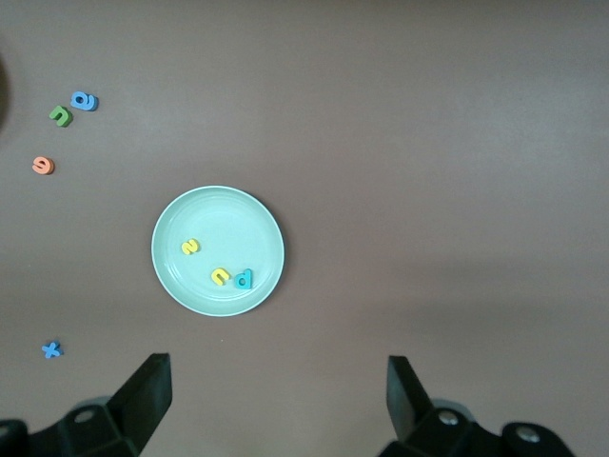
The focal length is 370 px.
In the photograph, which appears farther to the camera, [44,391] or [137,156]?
[44,391]

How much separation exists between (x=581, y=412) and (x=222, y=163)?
0.708 metres

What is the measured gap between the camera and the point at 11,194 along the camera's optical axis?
0.566 m

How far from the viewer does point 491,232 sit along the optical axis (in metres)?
0.562

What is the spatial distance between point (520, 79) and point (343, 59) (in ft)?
0.845

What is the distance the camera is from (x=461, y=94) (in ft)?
1.745

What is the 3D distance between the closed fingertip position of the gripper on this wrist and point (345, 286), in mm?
422

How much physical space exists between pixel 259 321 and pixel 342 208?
0.729ft

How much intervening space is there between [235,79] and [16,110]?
0.334 meters

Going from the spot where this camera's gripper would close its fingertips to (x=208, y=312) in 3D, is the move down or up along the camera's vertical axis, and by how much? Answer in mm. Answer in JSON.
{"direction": "down", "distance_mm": 67}

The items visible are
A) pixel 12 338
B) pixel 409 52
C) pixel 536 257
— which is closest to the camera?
pixel 409 52

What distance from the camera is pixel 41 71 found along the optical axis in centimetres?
53.8

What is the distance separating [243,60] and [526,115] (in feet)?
1.383

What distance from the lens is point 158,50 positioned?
1.740 feet

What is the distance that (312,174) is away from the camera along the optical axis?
1.816ft

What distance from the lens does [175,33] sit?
0.526 metres

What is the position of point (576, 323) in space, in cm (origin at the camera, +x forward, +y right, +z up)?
(58.0, 42.9, -14.8)

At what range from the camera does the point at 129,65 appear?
1.752 ft

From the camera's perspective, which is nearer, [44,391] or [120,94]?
[120,94]

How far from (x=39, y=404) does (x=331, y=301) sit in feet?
1.731

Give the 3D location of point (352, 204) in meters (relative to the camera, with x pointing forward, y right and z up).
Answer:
(0.559, 0.069, 0.039)

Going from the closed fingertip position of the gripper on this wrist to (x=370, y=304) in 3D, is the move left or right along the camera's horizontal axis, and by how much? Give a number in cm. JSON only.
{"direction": "right", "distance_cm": 11.1}

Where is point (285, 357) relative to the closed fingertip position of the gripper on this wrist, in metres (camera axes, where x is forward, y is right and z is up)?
(0.435, -0.023, -0.148)

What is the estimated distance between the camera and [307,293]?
1.907 feet

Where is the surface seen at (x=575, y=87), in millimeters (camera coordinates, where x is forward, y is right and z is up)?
(528, 388, 207)

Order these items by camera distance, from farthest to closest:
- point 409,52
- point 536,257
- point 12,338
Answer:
1. point 12,338
2. point 536,257
3. point 409,52

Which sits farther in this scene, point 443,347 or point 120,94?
point 443,347
